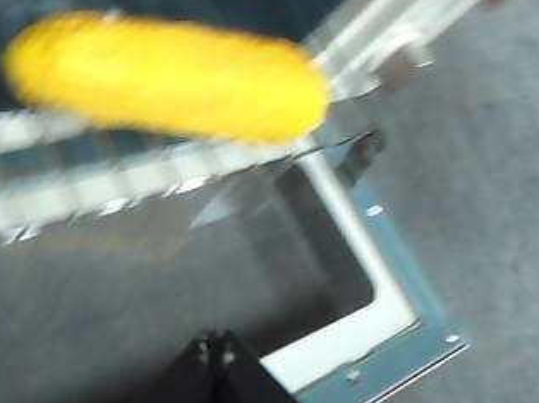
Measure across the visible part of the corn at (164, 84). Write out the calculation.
True size ≈ 4.4 cm
Edge pixels: (159, 130), (172, 21)
Size in pixels = sqrt((172 - 159)^2 + (130 - 21)^2) = 110 px
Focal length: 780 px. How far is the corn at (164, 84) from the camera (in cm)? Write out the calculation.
Distance = focal length * true size / size in pixels = 780 * 4.4 / 110 = 31.2 cm
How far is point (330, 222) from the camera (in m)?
0.456
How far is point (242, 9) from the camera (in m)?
0.434
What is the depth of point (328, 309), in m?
0.423
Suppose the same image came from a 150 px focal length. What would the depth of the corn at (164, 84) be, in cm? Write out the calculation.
Distance = focal length * true size / size in pixels = 150 * 4.4 / 110 = 6.0 cm
